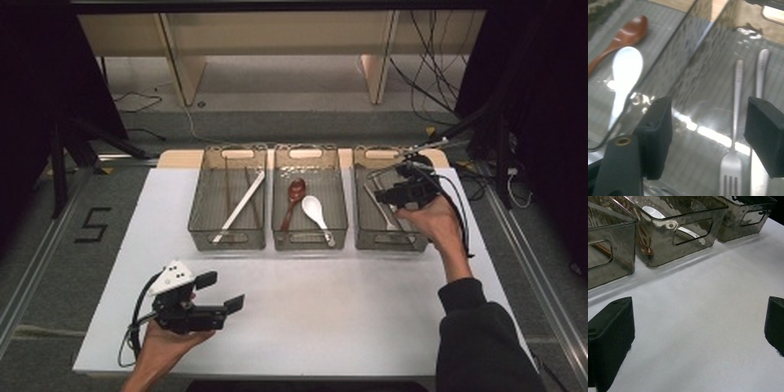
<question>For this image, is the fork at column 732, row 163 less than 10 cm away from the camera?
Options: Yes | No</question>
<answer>No</answer>
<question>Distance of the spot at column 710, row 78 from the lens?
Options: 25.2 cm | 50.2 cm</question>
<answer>25.2 cm</answer>
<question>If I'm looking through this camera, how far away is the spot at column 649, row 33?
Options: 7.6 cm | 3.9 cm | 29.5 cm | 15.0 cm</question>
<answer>29.5 cm</answer>
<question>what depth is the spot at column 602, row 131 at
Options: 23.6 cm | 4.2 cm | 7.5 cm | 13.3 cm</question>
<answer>23.6 cm</answer>
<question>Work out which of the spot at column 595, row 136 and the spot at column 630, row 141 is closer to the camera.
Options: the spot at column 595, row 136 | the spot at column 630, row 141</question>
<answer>the spot at column 630, row 141</answer>
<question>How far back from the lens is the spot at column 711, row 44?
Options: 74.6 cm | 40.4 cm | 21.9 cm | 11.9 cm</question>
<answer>21.9 cm</answer>
